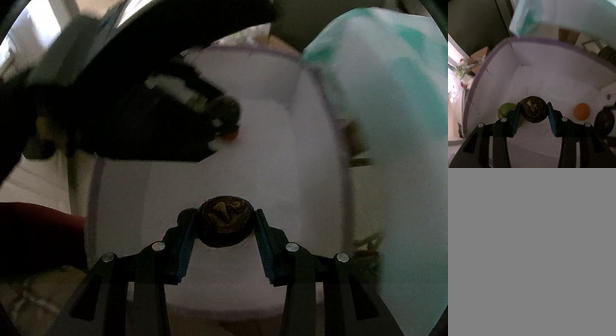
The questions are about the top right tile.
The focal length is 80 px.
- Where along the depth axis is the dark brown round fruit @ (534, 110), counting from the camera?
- 9.5 cm
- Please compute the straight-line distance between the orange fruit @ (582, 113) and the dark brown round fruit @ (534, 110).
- 15.8 cm
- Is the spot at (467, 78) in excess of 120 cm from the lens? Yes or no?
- no
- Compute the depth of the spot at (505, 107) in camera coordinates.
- 17.5 cm
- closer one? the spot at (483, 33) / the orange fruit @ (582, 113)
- the orange fruit @ (582, 113)
